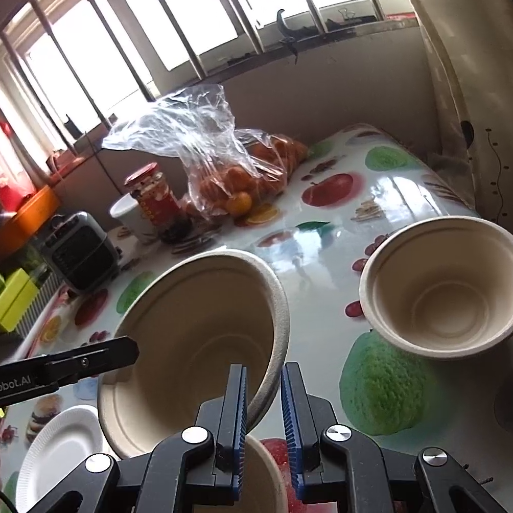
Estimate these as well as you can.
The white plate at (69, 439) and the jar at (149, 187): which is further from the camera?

the jar

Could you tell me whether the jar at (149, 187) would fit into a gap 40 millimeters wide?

no

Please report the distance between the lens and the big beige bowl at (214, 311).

about 20.3 centimeters

